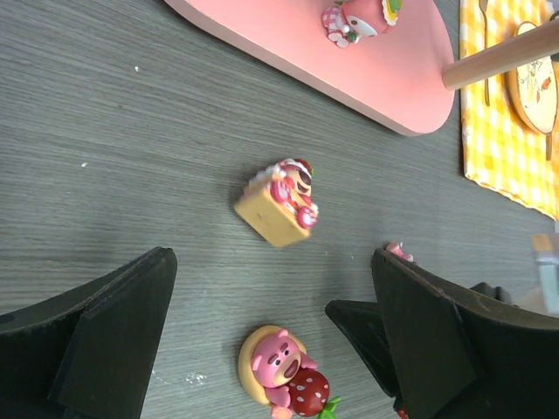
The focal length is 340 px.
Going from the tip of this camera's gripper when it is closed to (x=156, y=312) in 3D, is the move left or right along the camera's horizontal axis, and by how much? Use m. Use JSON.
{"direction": "left", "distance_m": 0.042}

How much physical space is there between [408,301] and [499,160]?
0.526 m

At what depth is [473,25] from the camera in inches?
19.91

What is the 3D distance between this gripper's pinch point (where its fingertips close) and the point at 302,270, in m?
0.150

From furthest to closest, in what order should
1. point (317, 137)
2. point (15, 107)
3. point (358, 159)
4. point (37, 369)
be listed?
point (358, 159) → point (317, 137) → point (15, 107) → point (37, 369)

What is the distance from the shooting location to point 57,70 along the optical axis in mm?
196

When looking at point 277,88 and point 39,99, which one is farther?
point 277,88

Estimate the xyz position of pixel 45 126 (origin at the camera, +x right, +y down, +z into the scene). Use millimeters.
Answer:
(-132, -48, 191)

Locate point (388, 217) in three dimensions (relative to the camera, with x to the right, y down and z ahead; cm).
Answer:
(11.6, 0.7, 36.7)

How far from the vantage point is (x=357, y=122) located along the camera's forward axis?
348mm

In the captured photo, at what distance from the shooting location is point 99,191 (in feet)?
0.674

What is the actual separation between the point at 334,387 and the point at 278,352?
109 mm

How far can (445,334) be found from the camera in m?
0.084

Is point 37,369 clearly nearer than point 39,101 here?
Yes

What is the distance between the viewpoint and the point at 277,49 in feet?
0.841

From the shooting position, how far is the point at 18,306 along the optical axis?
0.180m

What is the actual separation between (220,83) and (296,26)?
7.6 cm

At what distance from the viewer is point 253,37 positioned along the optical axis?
9.61 inches

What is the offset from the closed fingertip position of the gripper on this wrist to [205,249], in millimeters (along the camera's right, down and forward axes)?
(-50, 9, 94)

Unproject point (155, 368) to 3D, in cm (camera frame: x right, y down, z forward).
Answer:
(-8.0, 10.1, 21.9)

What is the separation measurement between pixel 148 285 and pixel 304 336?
20.3 centimetres

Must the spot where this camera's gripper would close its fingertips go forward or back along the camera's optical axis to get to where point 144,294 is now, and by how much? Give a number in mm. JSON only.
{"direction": "back", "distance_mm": 35}

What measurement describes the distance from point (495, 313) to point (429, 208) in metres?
0.369

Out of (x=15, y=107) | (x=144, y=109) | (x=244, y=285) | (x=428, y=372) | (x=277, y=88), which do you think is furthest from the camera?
(x=277, y=88)

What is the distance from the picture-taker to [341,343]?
31.7 cm

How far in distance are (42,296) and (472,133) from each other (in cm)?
51.6
